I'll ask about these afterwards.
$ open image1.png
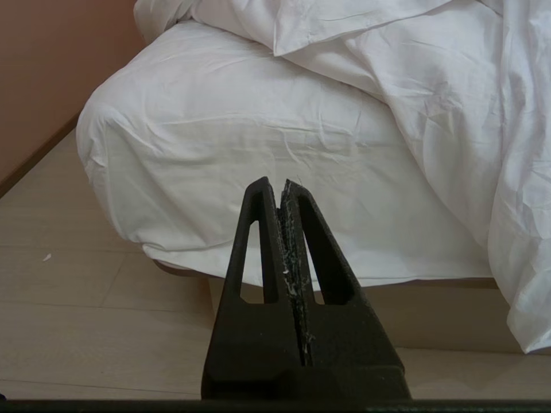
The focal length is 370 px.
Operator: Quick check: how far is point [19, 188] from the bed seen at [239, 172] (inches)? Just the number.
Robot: 47.1
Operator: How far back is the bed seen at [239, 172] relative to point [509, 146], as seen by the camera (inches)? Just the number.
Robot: 4.7
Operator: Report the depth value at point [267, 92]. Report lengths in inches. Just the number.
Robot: 20.0
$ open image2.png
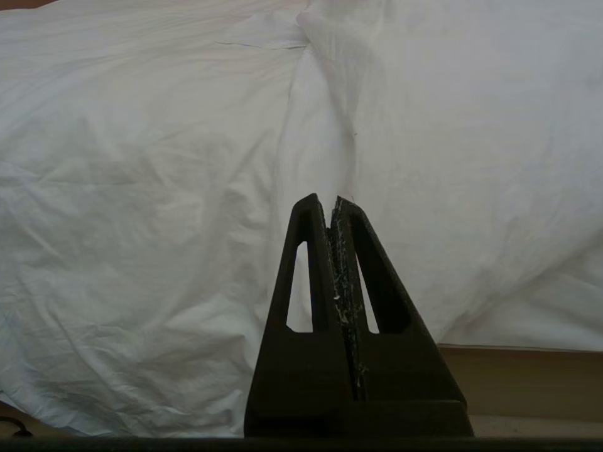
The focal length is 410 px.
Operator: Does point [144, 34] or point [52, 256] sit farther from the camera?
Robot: point [144, 34]
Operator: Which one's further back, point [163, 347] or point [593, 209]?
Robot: point [163, 347]
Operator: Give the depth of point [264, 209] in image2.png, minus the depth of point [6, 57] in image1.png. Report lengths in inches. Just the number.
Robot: -34.7
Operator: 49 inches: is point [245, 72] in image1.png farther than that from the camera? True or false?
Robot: False.
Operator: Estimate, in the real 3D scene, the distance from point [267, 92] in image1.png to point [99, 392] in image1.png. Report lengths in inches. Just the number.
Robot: 25.9
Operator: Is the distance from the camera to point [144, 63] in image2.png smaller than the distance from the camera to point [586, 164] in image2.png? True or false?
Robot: False.
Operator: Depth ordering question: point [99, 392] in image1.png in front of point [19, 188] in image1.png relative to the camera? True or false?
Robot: True.
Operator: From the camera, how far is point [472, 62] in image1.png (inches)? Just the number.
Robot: 16.4
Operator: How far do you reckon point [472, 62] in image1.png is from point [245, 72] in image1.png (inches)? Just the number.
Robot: 11.4
